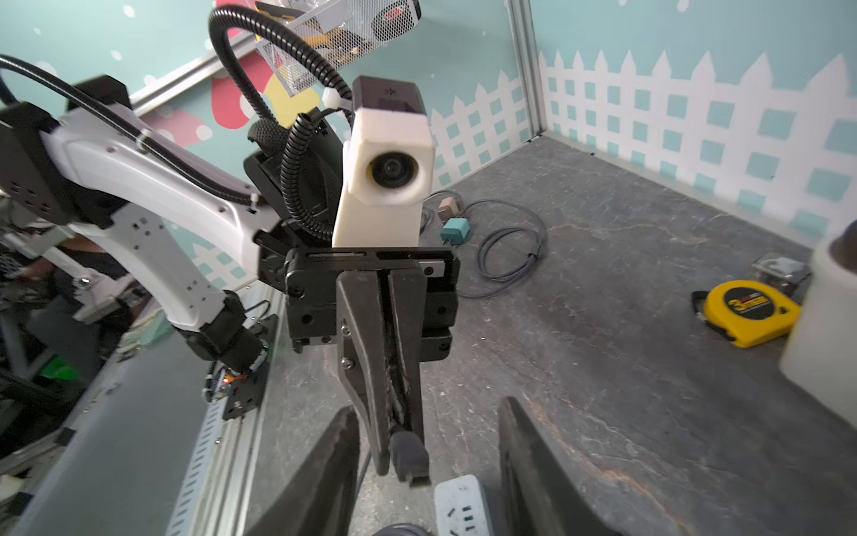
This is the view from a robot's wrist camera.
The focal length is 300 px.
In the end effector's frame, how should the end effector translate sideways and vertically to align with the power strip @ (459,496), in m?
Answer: right by 0.033 m, down by 0.212 m
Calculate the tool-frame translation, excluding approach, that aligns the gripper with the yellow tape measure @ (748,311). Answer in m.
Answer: right by 0.302 m, down by 0.077 m
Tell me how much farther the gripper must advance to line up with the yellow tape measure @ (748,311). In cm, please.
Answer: ~16.9 cm
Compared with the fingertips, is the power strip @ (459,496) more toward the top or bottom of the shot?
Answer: bottom
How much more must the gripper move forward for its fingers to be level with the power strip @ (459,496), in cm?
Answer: ~9.2 cm
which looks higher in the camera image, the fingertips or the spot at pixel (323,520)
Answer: the fingertips
